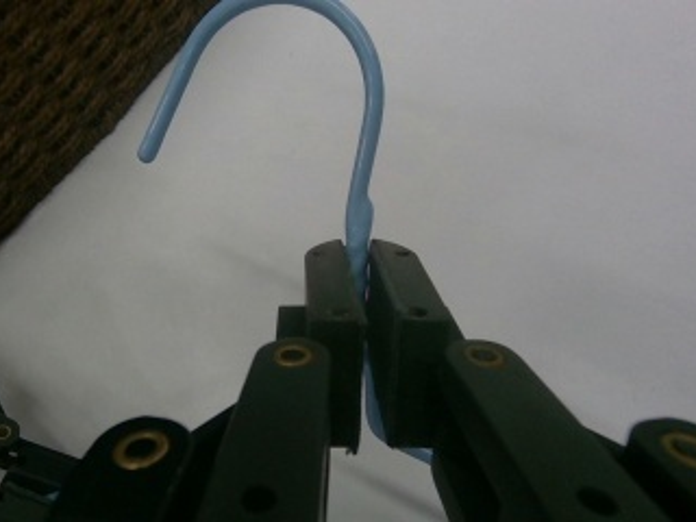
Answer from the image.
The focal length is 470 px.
Question: The spot at 673,403: how much farther than the hook located at 353,31, in m? Number only.
Answer: 0.062

Question: The spot at 579,242: how much farther than the spot at 455,390, in m? Number only.
Answer: 0.118

Question: need distance the hook located at 353,31 to the spot at 112,316
Measure in m. Number only.
Answer: 0.184

